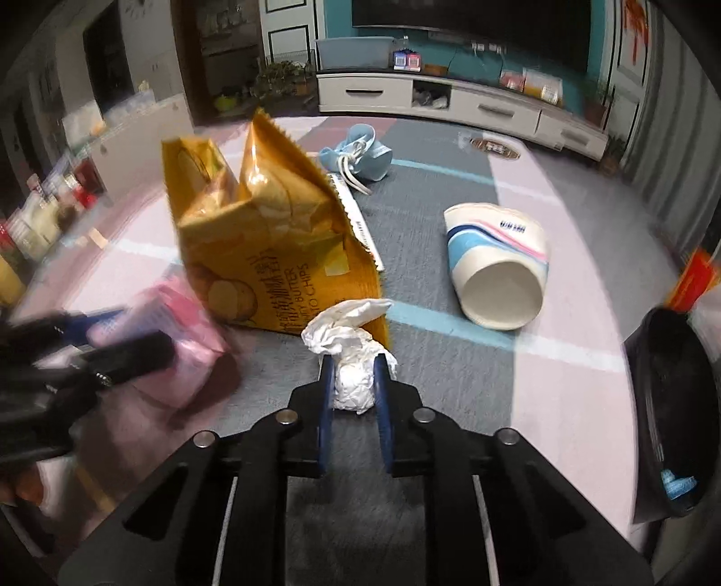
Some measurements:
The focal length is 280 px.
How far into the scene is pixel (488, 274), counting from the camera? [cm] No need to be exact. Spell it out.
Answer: fourteen centimetres
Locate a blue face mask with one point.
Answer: (365, 156)
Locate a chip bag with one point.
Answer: (266, 235)
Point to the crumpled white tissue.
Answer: (349, 361)
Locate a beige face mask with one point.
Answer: beige face mask not found
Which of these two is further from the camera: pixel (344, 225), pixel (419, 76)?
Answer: pixel (419, 76)
